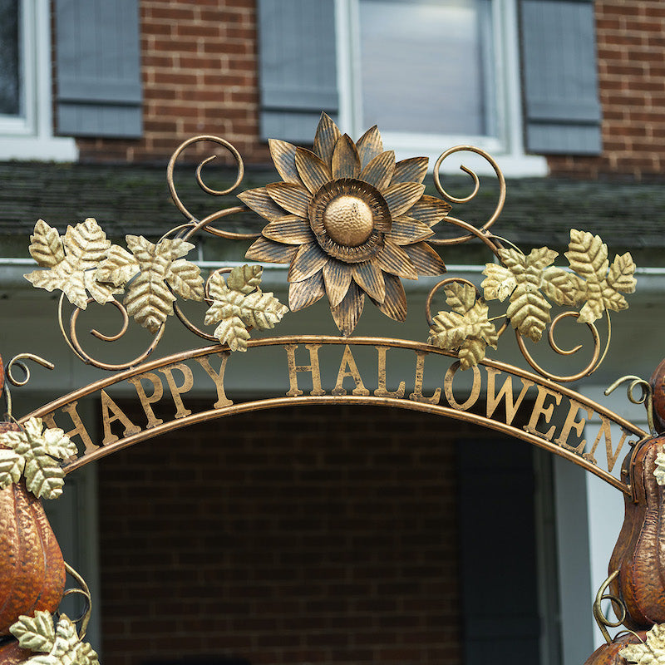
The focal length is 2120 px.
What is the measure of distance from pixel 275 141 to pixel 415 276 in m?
0.52

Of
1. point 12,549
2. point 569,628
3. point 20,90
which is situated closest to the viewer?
point 12,549

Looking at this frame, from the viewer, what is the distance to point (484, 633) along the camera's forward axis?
11922 mm

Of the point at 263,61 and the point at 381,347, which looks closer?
the point at 381,347

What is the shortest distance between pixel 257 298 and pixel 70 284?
0.50 metres

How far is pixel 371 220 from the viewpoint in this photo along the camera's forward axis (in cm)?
557

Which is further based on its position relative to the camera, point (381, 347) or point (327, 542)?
point (327, 542)

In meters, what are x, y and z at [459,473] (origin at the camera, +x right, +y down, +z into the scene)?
(0.73, 0.81, 12.17)

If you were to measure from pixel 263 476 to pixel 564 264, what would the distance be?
15.0ft

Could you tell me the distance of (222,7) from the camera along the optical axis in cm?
1084

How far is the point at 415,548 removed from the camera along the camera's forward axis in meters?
12.0

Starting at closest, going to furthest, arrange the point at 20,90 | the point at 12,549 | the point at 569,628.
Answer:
the point at 12,549, the point at 569,628, the point at 20,90

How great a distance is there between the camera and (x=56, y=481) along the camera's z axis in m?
5.07

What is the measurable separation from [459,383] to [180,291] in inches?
138

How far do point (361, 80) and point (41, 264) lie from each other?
6249mm

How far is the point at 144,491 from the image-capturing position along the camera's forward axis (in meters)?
11.5

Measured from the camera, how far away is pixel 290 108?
1071 cm

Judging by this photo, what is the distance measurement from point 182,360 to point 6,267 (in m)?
1.49

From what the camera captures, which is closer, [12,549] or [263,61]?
[12,549]

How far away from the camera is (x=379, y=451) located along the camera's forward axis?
12156mm

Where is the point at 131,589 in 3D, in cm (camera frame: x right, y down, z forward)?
(-108, 138, 1139)

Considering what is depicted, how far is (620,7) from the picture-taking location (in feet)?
38.7

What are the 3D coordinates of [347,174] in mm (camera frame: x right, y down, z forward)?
(40, -414, 5555)
